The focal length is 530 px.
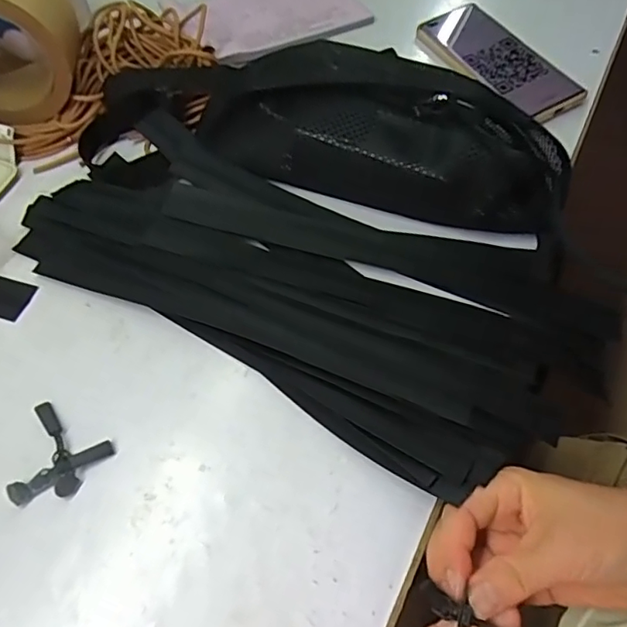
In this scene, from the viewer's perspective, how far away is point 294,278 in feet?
1.242

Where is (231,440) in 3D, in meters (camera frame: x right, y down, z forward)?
(-0.052, 0.080, 0.335)

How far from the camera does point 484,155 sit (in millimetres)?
367

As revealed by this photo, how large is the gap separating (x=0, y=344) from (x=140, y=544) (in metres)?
0.170

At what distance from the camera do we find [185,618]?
0.286 metres

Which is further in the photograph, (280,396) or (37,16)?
(37,16)

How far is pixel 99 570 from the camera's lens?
0.974ft

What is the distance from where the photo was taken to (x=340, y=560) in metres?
0.302

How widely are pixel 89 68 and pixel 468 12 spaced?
371 millimetres

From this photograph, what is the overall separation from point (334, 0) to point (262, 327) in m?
0.386

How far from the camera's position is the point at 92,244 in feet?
1.265

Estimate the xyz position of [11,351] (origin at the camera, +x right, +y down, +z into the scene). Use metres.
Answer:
(-0.204, 0.026, 0.360)

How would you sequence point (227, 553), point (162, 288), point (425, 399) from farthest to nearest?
point (162, 288) → point (425, 399) → point (227, 553)

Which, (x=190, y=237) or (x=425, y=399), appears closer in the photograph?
(x=425, y=399)

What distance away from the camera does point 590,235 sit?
1858mm

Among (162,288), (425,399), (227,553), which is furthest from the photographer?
(162,288)

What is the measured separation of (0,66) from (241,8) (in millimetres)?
235

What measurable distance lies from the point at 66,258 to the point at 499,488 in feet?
1.067

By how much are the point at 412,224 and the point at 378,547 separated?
237mm

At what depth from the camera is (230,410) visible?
34.5cm

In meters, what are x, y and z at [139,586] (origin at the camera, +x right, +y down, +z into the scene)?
(-0.096, 0.151, 0.294)

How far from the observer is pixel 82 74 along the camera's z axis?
45.8cm

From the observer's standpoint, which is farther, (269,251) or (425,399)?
(269,251)
